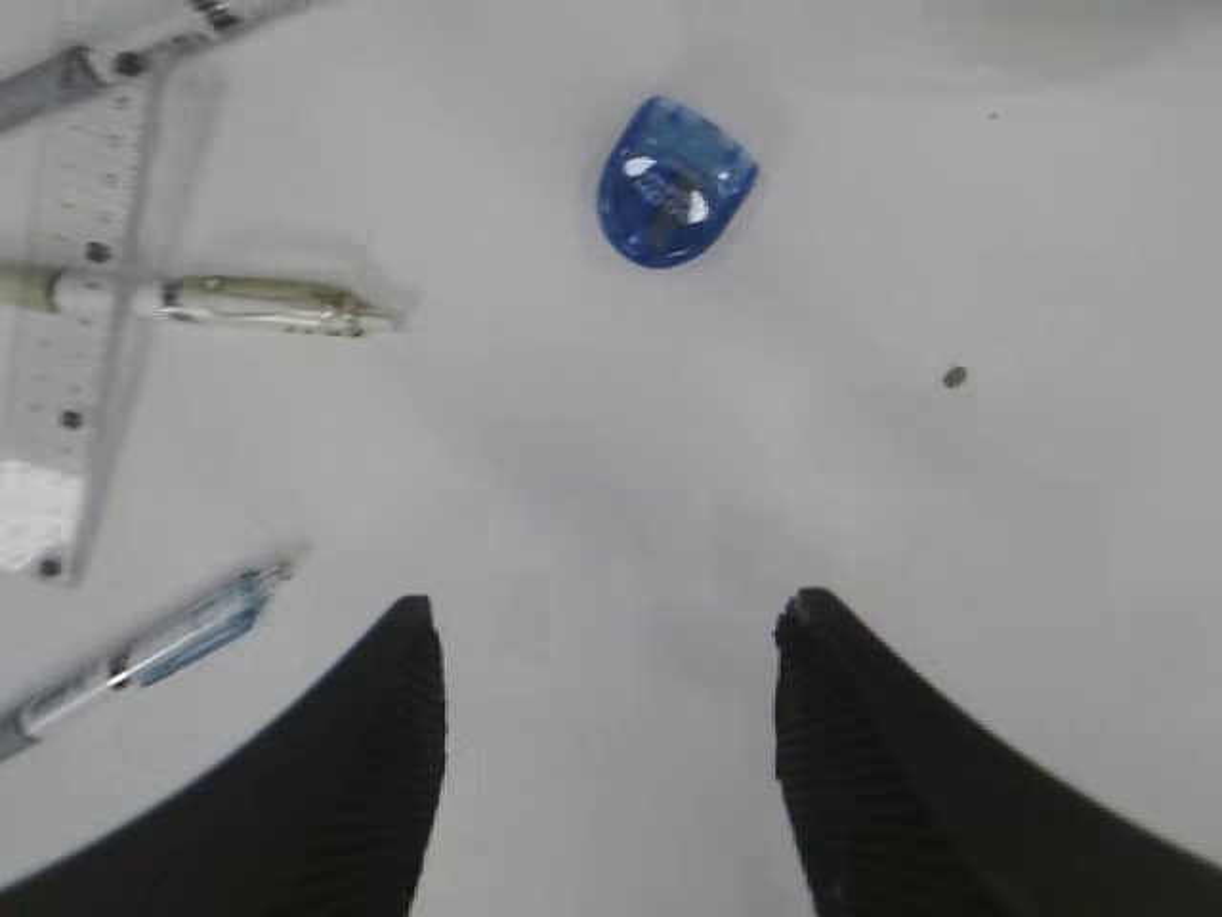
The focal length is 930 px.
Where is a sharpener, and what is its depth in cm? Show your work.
Pixel: (673, 182)
Endpoints: (622, 255), (714, 122)
Span in the image = √((714 - 622)² + (255 - 122)²) = 162 px
True span ≈ 4.3 cm
Depth = focal length × true span / span in the image = 930 × 4.3 / 162 = 24.7 cm
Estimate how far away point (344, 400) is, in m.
0.277
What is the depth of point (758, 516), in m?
0.280
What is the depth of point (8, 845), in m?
0.311
